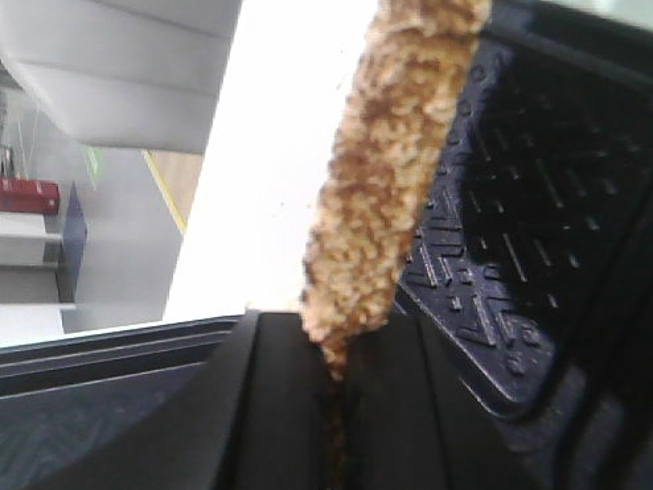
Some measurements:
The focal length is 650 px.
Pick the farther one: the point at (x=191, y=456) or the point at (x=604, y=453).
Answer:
The point at (x=604, y=453).
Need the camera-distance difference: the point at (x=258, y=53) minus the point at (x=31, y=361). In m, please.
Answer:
0.314 m.
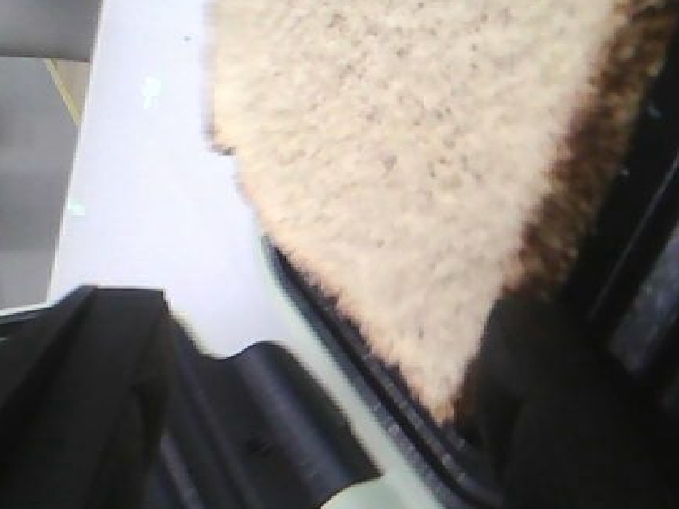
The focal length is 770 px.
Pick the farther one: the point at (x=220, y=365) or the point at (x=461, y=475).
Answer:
The point at (x=220, y=365).
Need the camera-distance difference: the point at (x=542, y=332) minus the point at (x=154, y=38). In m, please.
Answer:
-0.355 m.
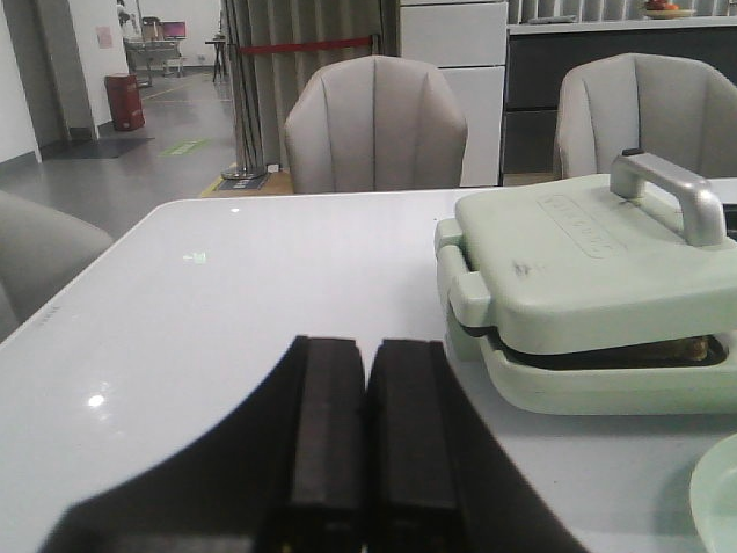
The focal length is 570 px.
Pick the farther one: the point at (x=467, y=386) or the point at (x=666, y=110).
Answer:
The point at (x=666, y=110).
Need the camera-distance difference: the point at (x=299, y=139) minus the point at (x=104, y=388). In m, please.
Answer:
1.032 m.
